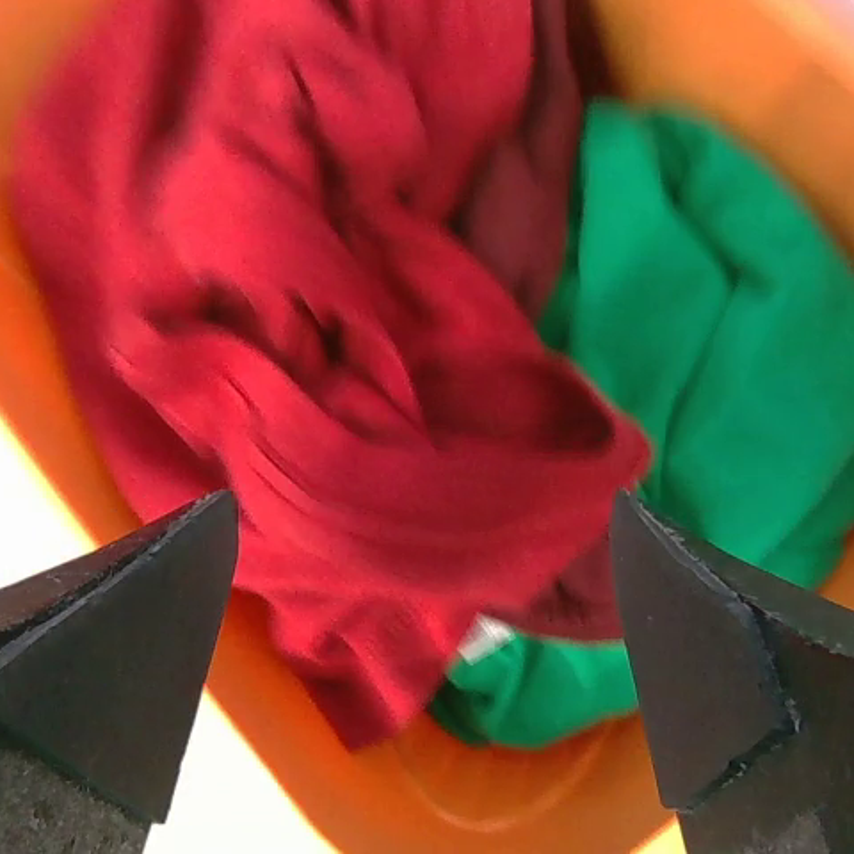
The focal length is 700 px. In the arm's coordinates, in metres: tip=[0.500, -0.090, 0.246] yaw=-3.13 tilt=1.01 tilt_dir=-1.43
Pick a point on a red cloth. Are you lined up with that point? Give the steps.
Red cloth: pixel (242, 173)
Going straight down, the gripper lands at: (464, 509)
Error right in the image: about -0.058 m
Error up in the image: about 0.093 m
Image right, in the arm's axes = (cos(yaw), sin(yaw)) = (cos(-3.13), sin(-3.13)) = (-1.000, -0.012)
Image up, in the arm's axes = (-sin(yaw), cos(yaw)) = (0.012, -1.000)
Move = error right * image right + error up * image up = -0.058 * (-1.000, -0.012) + 0.093 * (0.012, -1.000) = (0.059, -0.092) m
Goal = tip + move = (0.500, -0.090) + (0.059, -0.092) = (0.559, -0.182) m
Length of the move = sqrt(0.059^2 + (-0.092)^2) = 0.109 m
Lined up (within 0.02 m)? 0.109 >= 0.02, so no
